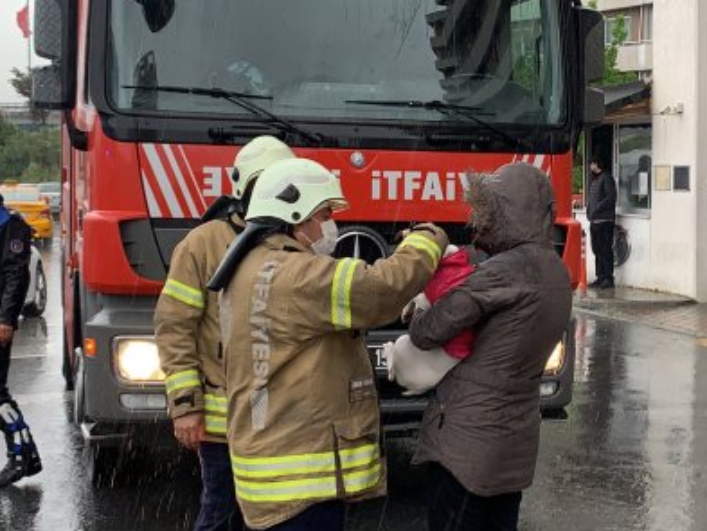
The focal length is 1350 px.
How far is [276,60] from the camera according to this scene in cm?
644

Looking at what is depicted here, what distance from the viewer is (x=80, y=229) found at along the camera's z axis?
718cm

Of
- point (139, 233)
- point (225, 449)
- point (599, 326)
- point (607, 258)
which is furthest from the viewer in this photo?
point (607, 258)

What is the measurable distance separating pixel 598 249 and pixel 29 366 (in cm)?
821

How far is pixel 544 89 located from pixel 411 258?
3128 mm

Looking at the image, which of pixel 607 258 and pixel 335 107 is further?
pixel 607 258

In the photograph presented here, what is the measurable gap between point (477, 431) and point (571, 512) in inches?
116

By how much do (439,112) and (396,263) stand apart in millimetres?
2791

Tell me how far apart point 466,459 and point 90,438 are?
3.11m

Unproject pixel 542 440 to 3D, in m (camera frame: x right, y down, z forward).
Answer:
(1.22, 1.13, 8.72)

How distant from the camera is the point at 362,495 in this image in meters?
4.13

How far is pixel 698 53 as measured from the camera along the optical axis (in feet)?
53.4

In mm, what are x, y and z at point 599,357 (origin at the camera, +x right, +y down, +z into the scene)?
(2353, 876, 12811)

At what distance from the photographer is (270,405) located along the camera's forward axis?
4003 mm

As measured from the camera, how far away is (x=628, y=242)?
18.2 meters

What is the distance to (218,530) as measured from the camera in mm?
4948

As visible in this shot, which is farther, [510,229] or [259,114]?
[259,114]

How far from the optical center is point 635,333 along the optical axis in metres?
14.5

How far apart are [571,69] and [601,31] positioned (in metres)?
0.30

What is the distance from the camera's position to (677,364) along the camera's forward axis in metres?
12.3

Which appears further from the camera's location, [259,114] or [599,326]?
[599,326]

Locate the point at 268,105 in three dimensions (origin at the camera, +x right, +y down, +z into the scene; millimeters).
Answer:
(-393, -748, 6369)

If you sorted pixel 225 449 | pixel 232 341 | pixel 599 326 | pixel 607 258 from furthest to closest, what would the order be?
pixel 607 258, pixel 599 326, pixel 225 449, pixel 232 341
